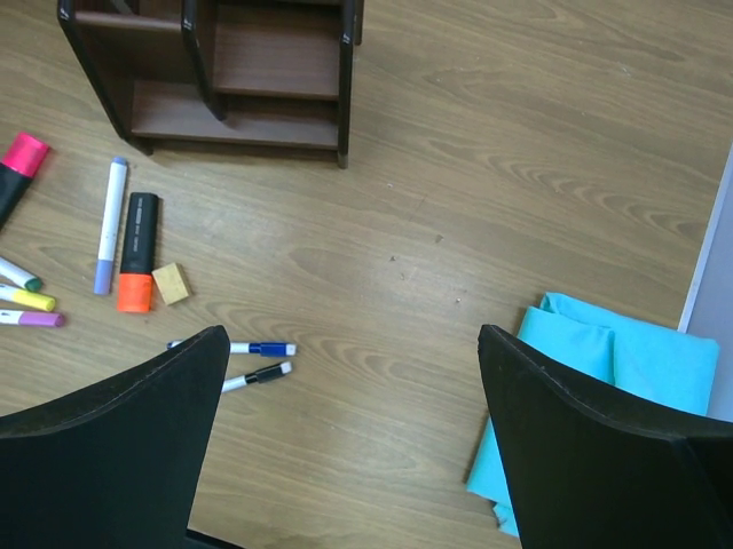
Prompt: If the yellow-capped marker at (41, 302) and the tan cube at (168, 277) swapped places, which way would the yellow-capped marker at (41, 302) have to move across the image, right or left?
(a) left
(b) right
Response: b

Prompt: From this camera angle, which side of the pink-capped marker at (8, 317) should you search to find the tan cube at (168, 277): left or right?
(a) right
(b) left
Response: a

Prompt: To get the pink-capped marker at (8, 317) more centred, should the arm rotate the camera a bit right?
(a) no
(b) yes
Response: a

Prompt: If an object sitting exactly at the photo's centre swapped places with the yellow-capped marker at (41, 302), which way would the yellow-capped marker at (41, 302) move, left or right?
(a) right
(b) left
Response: a

